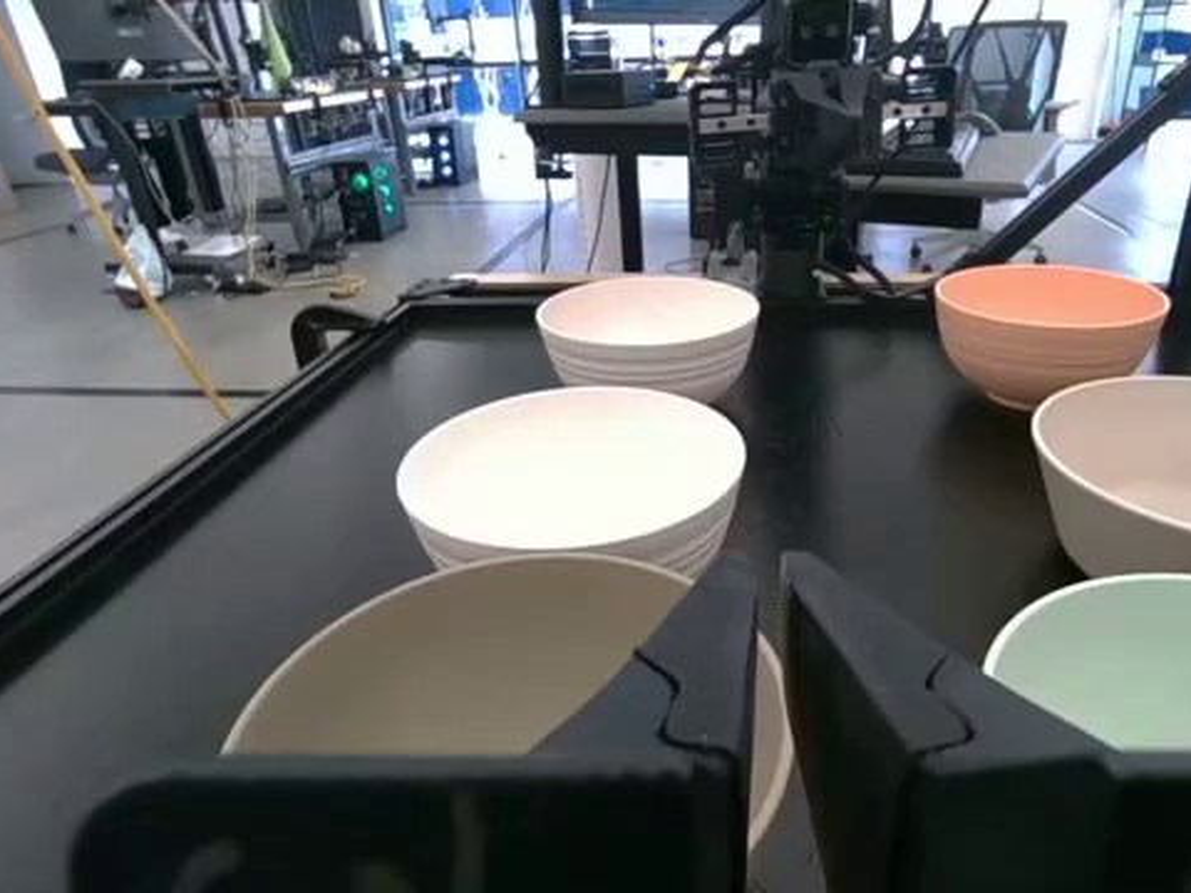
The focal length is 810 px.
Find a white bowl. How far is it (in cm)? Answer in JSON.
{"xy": [579, 470], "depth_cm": 41.4}
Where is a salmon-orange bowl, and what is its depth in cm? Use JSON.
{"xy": [1043, 343], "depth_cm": 49.6}
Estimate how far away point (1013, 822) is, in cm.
4.5
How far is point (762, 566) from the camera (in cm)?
41.1
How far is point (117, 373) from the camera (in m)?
3.135
